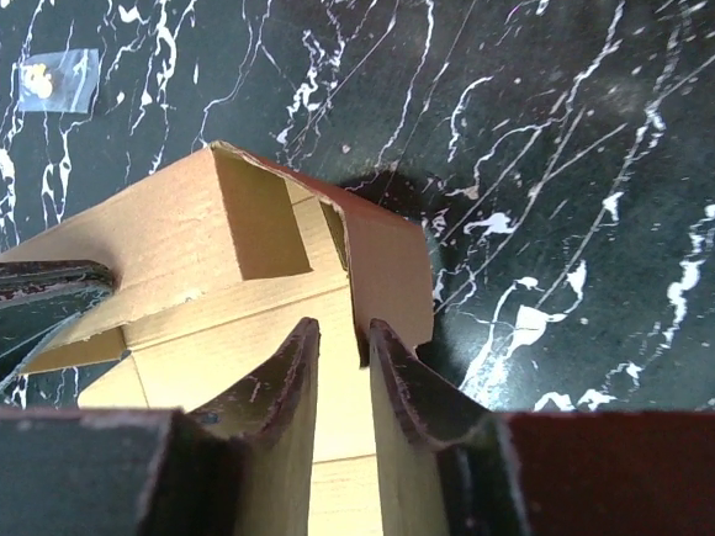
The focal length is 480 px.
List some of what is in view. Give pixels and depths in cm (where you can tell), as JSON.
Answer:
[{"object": "paper box", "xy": [390, 271], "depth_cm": 17.6}, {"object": "small clear bag", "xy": [57, 79]}]

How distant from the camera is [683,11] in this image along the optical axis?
18.3 centimetres

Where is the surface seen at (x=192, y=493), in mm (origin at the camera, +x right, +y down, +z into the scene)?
(-14, 19, 40)

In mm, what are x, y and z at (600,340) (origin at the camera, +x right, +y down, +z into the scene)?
(105, 31, 208)

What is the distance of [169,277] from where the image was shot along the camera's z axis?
0.568 feet

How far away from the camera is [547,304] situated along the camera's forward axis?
0.705ft

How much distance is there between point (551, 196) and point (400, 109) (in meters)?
0.08

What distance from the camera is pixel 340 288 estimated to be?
0.826ft

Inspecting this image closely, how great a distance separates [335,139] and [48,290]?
0.470 ft

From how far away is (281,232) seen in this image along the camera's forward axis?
189mm

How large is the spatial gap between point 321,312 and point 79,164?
7.69 inches

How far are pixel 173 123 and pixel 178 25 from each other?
0.05 metres

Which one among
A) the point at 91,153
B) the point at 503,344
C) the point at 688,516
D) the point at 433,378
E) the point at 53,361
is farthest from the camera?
the point at 91,153

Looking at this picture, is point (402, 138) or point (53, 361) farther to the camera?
point (53, 361)

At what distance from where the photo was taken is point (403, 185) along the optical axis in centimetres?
23.3

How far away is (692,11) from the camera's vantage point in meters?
0.18

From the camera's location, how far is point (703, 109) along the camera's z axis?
0.607ft

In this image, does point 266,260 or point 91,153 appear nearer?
point 266,260
